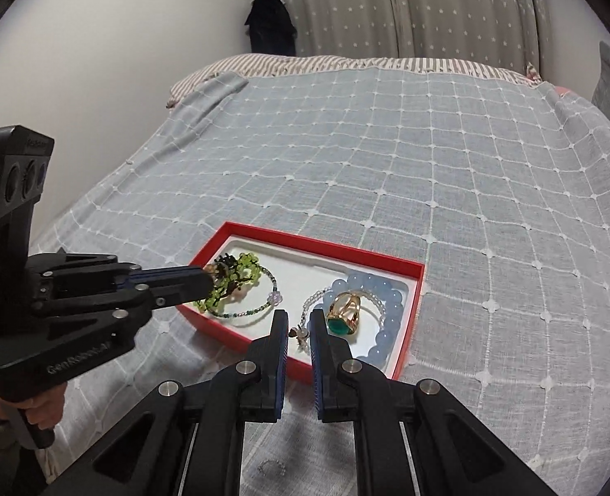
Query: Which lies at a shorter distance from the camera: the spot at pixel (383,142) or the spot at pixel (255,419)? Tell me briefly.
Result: It looks like the spot at pixel (255,419) is nearer.
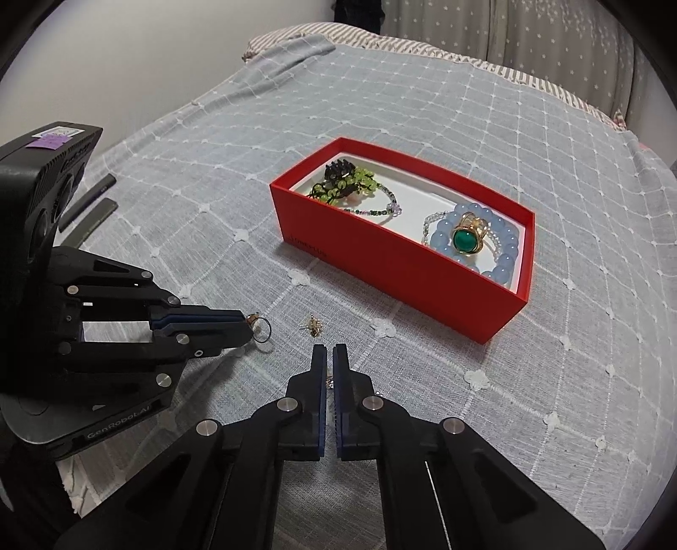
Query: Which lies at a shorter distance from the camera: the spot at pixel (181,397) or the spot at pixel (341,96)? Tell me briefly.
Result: It looks like the spot at pixel (181,397) is nearer.
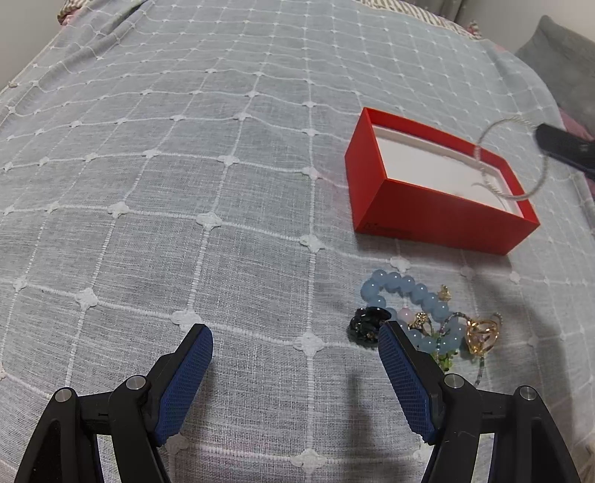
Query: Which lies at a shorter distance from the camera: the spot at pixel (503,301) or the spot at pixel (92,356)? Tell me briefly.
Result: It looks like the spot at pixel (92,356) is nearer.
